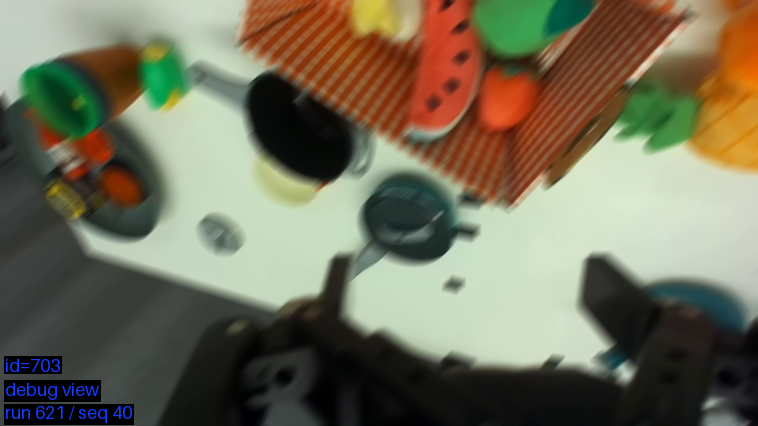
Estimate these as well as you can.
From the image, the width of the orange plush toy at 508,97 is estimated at 1.9 inches.
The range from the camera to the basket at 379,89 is 15.2 inches.
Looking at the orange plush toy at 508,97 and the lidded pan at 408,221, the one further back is the lidded pan.
